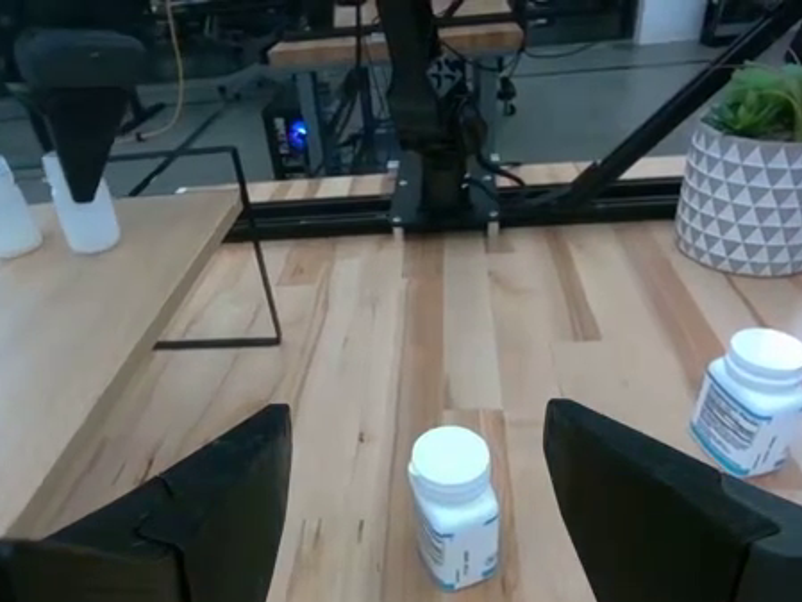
what depth is the white bottle at x=451, y=467 at
In cm, please. 28.6 cm or so.
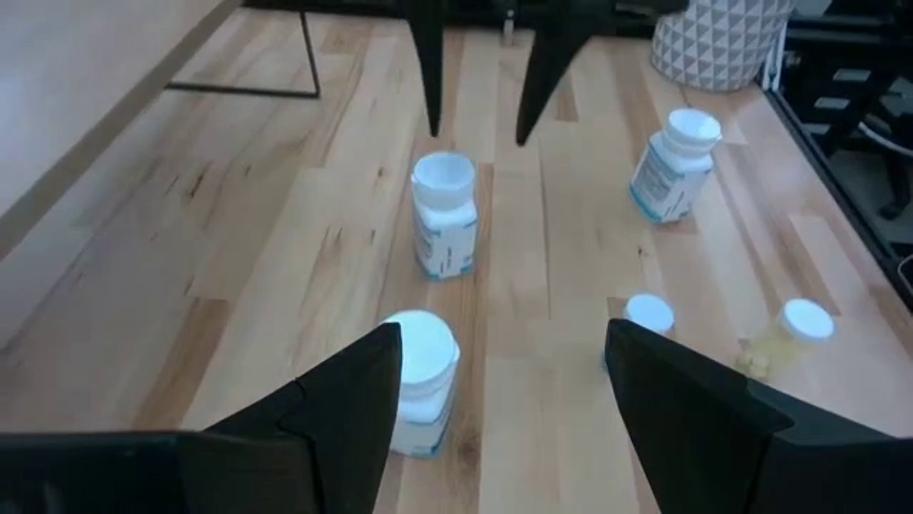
what depth is the small white-capped medicine bottle at x=430, y=343 at
In cm, please. 21.5 cm or so.
